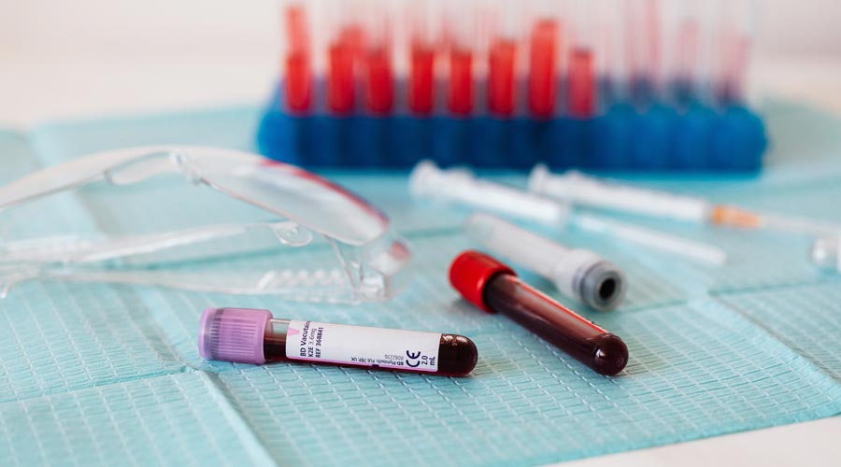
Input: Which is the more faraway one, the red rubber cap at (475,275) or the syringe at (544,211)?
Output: the syringe
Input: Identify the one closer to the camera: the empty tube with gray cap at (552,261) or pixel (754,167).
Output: the empty tube with gray cap at (552,261)
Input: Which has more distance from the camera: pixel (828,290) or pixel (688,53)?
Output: pixel (688,53)
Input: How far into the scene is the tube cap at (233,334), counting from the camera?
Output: 16.8 inches
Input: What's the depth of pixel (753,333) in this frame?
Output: 17.7 inches
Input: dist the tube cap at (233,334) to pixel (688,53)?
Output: 10.4 inches
